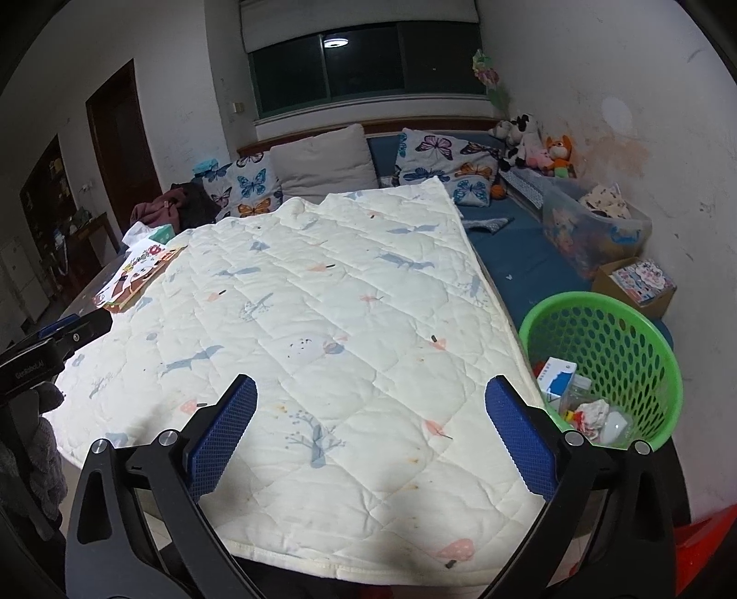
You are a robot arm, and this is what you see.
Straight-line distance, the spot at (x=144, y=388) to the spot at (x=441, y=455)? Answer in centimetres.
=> 35.5 centimetres.
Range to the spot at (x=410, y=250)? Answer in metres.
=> 0.436 metres.
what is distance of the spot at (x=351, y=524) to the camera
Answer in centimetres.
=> 15.3 centimetres.
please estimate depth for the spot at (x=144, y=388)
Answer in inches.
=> 10.5 inches.
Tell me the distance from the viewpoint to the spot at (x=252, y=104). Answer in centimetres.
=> 196.0 centimetres.
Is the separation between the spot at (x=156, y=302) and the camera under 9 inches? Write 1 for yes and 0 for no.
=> 0
